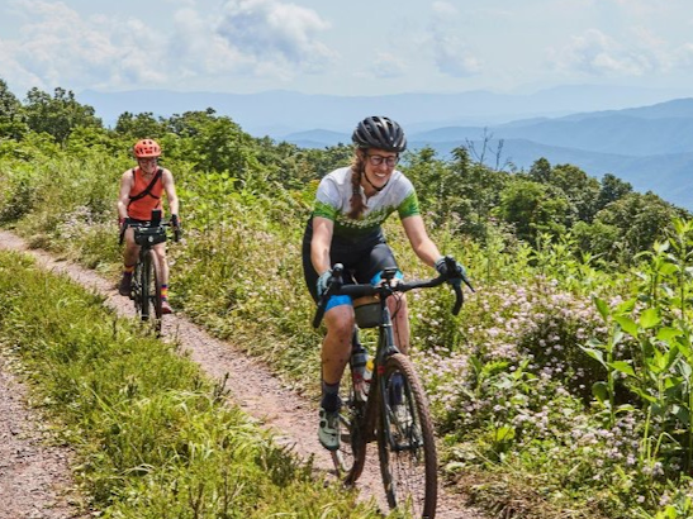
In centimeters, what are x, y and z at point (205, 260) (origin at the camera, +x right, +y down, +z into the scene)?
(-212, 0, 1248)

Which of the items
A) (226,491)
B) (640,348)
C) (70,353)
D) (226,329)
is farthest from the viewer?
(226,329)

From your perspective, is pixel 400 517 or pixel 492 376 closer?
pixel 400 517

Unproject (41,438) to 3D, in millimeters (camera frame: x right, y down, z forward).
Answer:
(-2411, 1421, 6671)

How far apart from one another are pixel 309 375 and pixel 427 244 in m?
3.38

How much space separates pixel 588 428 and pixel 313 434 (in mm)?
2453

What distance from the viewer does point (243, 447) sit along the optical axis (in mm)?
5736

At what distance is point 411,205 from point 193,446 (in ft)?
7.22

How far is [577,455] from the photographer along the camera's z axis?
561 centimetres

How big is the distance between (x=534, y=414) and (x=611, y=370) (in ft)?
2.27

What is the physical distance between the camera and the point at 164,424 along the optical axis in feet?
20.1

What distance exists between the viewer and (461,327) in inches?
326

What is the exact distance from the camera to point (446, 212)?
12583 millimetres

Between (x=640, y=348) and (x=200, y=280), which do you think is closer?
(x=640, y=348)

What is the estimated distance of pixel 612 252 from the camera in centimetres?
878

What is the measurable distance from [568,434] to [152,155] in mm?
6049

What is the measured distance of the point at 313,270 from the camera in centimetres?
558

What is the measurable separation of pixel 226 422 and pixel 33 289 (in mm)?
5126

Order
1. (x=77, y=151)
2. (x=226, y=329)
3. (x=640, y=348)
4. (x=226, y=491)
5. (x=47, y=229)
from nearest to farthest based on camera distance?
(x=226, y=491), (x=640, y=348), (x=226, y=329), (x=47, y=229), (x=77, y=151)

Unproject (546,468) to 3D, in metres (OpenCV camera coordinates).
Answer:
(1.41, 1.48, 5.61)

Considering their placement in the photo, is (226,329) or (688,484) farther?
(226,329)

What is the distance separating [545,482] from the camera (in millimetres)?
5533

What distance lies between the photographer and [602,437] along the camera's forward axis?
5.73 metres
